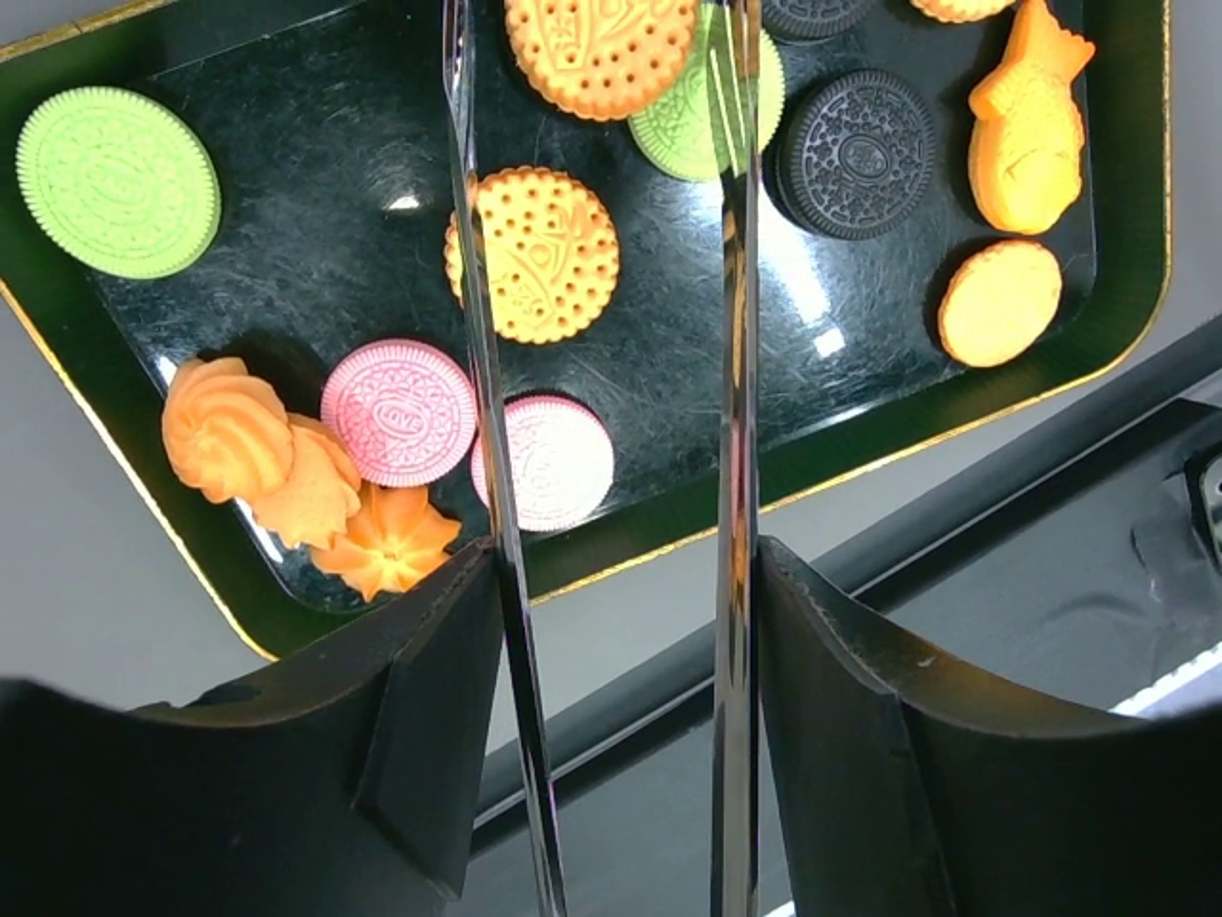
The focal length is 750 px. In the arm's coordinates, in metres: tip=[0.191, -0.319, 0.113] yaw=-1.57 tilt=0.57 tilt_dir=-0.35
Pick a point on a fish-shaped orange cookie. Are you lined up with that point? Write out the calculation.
Fish-shaped orange cookie: at (1028, 125)
Where the gripper would land: (565, 426)
Error right in the image ≈ 0.138 m
Error up in the image ≈ 0.087 m
Image right, in the arm's axes = (cos(yaw), sin(yaw)) = (cos(-1.57), sin(-1.57)) = (0.001, -1.000)
Image up, in the arm's axes = (-sin(yaw), cos(yaw)) = (1.000, 0.001)
Move = error right * image right + error up * image up = 0.138 * (0.001, -1.000) + 0.087 * (1.000, 0.001) = (0.087, -0.138) m
Target = tip + move = (0.191, -0.319) + (0.087, -0.138) = (0.278, -0.457) m
Length of the move = sqrt(0.087^2 + (-0.138)^2) = 0.163 m
Lined up (within 0.02 m)? 0.163 >= 0.02, so no
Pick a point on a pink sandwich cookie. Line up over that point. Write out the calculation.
Pink sandwich cookie: at (398, 411)
Where the gripper would land: (565, 426)
Error right in the image ≈ -0.050 m
Error up in the image ≈ 0.008 m
Image right, in the arm's axes = (cos(yaw), sin(yaw)) = (cos(-1.57), sin(-1.57)) = (0.001, -1.000)
Image up, in the arm's axes = (-sin(yaw), cos(yaw)) = (1.000, 0.001)
Move = error right * image right + error up * image up = -0.050 * (0.001, -1.000) + 0.008 * (1.000, 0.001) = (0.008, 0.050) m
Target = tip + move = (0.191, -0.319) + (0.008, 0.050) = (0.199, -0.269) m
Length of the move = sqrt(0.008^2 + 0.050^2) = 0.051 m
Lined up before moving (within 0.02 m)? 0.051 >= 0.02, so no
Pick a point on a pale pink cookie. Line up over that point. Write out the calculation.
Pale pink cookie: at (568, 469)
Where the gripper would land: (565, 426)
Error right in the image ≈ 0.000 m
Error up in the image ≈ -0.014 m
Image right, in the arm's axes = (cos(yaw), sin(yaw)) = (cos(-1.57), sin(-1.57)) = (0.001, -1.000)
Image up, in the arm's axes = (-sin(yaw), cos(yaw)) = (1.000, 0.001)
Move = error right * image right + error up * image up = 0.000 * (0.001, -1.000) + (-0.014) * (1.000, 0.001) = (-0.014, 0.000) m
Target = tip + move = (0.191, -0.319) + (-0.014, 0.000) = (0.177, -0.319) m
Length of the move = sqrt((-0.014)^2 + 0.000^2) = 0.014 m
Lined up before moving (within 0.02 m)? 0.014 < 0.02, so yes
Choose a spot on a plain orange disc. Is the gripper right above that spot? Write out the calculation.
Plain orange disc: at (999, 300)
Where the gripper would land: (565, 426)
Error right in the image ≈ 0.145 m
Error up in the image ≈ 0.035 m
Image right, in the arm's axes = (cos(yaw), sin(yaw)) = (cos(-1.57), sin(-1.57)) = (0.001, -1.000)
Image up, in the arm's axes = (-sin(yaw), cos(yaw)) = (1.000, 0.001)
Move = error right * image right + error up * image up = 0.145 * (0.001, -1.000) + 0.035 * (1.000, 0.001) = (0.035, -0.145) m
Target = tip + move = (0.191, -0.319) + (0.035, -0.145) = (0.226, -0.464) m
Length of the move = sqrt(0.035^2 + (-0.145)^2) = 0.149 m
Lined up (within 0.02 m)? 0.149 >= 0.02, so no
